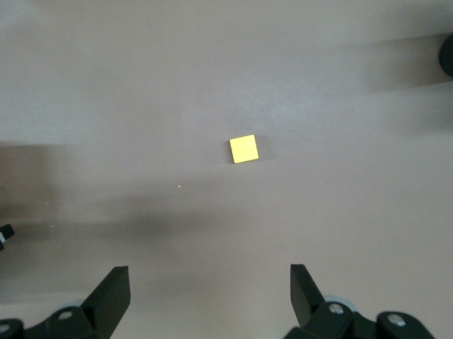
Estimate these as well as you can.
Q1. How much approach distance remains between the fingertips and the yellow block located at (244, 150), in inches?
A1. 15.8 inches ahead.

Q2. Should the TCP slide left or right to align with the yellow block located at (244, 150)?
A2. right

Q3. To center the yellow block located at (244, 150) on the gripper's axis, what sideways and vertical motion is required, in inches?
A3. Move 1.9 inches right and 2.2 inches up.

